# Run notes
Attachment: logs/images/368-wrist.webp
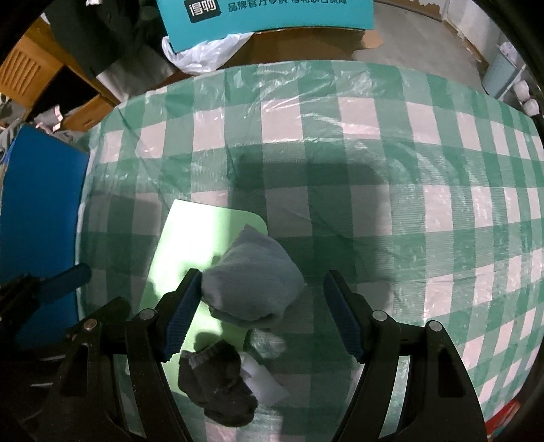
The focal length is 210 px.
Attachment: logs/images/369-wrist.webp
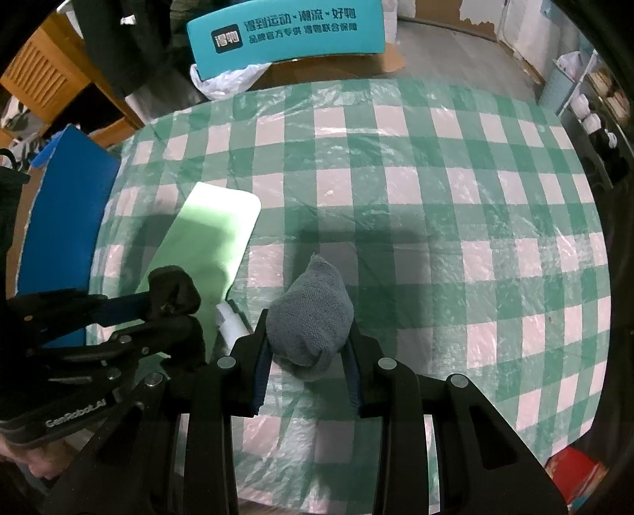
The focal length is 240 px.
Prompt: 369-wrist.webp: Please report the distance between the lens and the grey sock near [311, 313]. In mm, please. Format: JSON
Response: {"estimate_mm": 90}

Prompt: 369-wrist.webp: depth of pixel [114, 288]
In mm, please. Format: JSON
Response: {"estimate_mm": 197}

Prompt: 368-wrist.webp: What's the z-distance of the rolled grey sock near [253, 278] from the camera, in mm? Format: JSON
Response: {"estimate_mm": 102}

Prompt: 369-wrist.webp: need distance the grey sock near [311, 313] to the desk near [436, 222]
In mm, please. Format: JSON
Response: {"estimate_mm": 146}

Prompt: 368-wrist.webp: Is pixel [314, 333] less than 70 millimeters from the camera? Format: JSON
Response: {"estimate": false}

